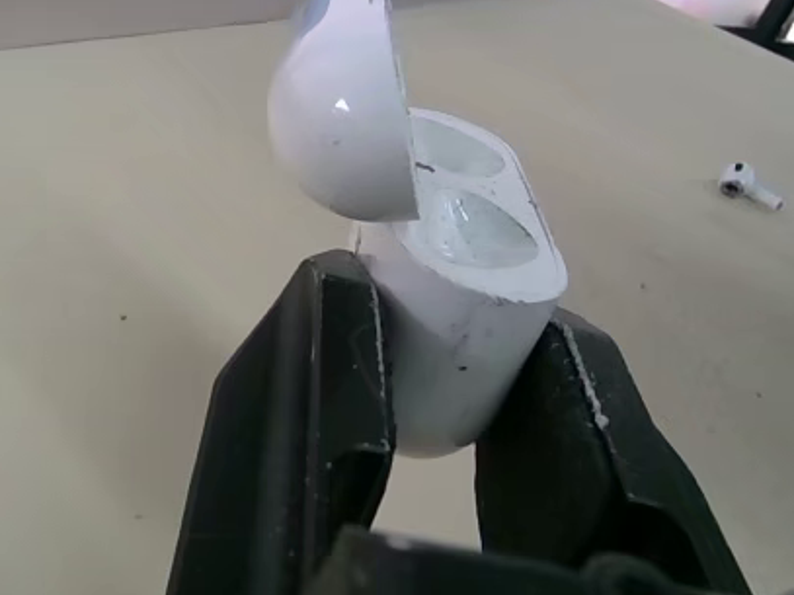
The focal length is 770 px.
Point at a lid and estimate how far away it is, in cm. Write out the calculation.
Location: (342, 133)
Opposite edges: (268, 111), (403, 88)
Size in pixels = √((403 - 268)² + (111 - 88)²) = 137 px
True size ≈ 1.2 cm
Depth = focal length · true size / size in pixels = 770 · 1.2 / 137 = 6.7 cm
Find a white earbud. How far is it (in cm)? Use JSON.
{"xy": [740, 182], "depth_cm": 35.3}
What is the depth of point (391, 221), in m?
0.072
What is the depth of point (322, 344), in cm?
6.8
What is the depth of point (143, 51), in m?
0.315
